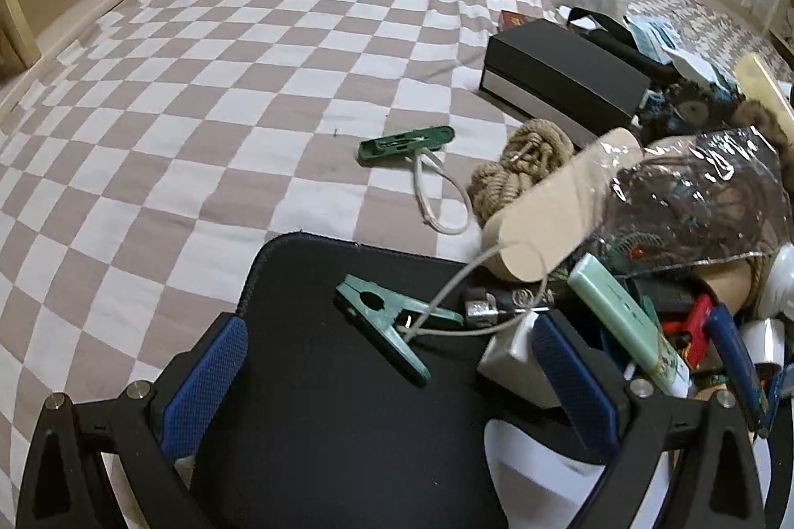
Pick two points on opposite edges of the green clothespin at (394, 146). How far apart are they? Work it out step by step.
Actual size ≈ 5.4 cm
Edges: (358, 154), (454, 134)
Size in pixels = √((454 - 358)² + (154 - 134)²) = 98 px
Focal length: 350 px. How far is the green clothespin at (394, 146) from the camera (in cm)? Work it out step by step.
Distance = focal length × actual size / size in pixels = 350 × 5.4 / 98 = 19.3 cm
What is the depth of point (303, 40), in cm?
27.1
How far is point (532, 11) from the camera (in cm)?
35.2
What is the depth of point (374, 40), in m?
0.28
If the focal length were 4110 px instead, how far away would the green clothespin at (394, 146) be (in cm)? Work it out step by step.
Distance = focal length × actual size / size in pixels = 4110 × 5.4 / 98 = 226.5 cm
